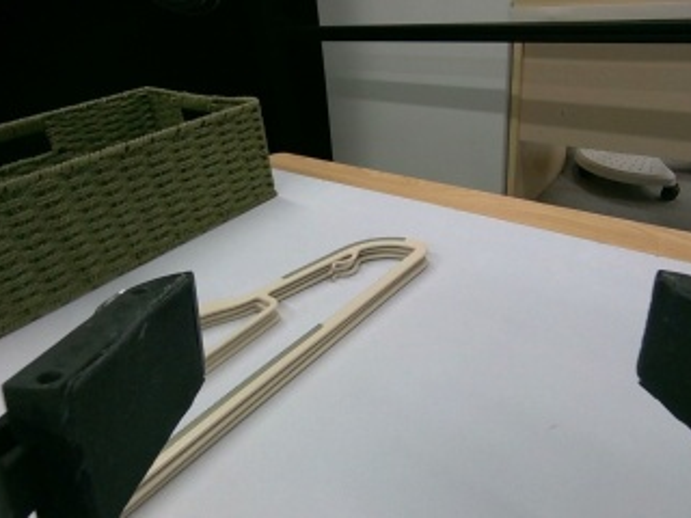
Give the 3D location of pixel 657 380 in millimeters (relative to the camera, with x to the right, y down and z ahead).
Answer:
(61, 24, 87)

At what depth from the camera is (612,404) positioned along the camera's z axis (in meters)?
0.271

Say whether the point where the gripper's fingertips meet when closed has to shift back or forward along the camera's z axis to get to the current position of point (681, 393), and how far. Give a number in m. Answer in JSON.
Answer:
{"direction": "back", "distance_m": 0.030}

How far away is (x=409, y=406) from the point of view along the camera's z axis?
294 millimetres

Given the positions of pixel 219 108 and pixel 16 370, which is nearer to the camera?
pixel 16 370

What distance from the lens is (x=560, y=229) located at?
0.479 metres

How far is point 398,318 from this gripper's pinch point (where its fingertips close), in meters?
0.261

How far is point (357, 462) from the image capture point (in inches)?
10.47

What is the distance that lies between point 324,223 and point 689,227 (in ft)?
4.914

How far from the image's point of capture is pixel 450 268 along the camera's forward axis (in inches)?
16.35

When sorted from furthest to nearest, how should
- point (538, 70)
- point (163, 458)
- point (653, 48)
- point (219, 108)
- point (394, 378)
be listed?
point (538, 70), point (653, 48), point (219, 108), point (394, 378), point (163, 458)

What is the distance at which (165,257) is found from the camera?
50.4 cm

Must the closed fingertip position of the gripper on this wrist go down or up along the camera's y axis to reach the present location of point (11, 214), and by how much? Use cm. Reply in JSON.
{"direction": "up", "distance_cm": 4.3}

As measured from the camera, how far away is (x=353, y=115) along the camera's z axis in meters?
1.785

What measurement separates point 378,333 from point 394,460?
0.359ft

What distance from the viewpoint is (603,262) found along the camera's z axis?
15.40 inches

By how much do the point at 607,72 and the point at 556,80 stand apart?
0.144 metres

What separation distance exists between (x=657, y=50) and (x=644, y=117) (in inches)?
6.81

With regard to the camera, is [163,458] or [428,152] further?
[428,152]

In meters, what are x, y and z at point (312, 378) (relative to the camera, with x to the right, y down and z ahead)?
(-0.023, 0.083, 0.326)

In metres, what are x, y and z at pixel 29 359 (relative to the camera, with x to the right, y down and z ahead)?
(-0.250, 0.080, 0.387)

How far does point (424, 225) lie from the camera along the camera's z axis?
48.8cm

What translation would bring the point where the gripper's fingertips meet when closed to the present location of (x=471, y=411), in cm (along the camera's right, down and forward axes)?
(6.1, 8.7, 17.2)

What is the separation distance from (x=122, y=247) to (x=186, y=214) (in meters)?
0.074

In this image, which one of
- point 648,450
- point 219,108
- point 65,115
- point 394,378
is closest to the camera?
point 648,450

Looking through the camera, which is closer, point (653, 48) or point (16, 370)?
point (16, 370)

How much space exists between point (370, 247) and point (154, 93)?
0.439m
